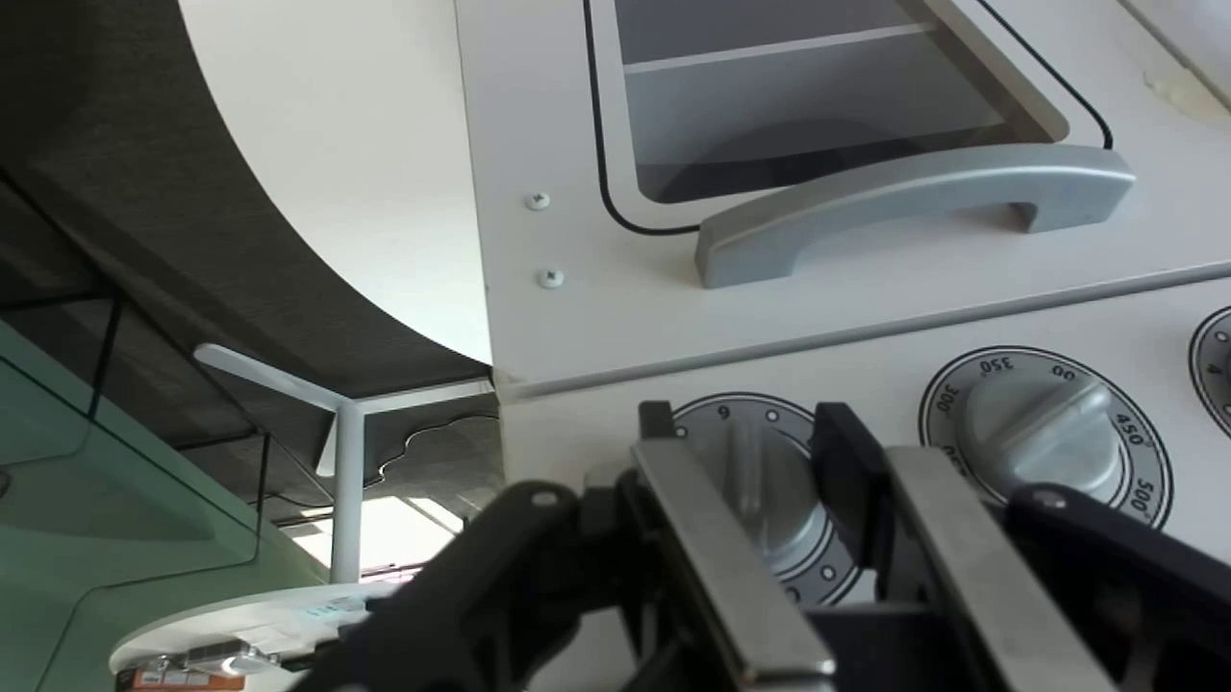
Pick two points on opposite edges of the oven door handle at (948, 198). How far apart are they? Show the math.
Real span ≈ 12.4 cm
Endpoints: (697, 242), (1129, 168)
Span in the image = √((1129 − 697)² + (242 − 168)²) = 438 px
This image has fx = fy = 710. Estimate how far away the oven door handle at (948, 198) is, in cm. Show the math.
Depth = focal length × real span ÷ span in the image = 710 × 12.4 ÷ 438 = 20.1 cm
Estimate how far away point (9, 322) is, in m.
1.66
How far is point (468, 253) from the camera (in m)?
0.65
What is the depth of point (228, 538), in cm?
194.5
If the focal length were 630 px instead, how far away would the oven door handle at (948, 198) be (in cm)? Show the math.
Depth = focal length × real span ÷ span in the image = 630 × 12.4 ÷ 438 = 17.8 cm
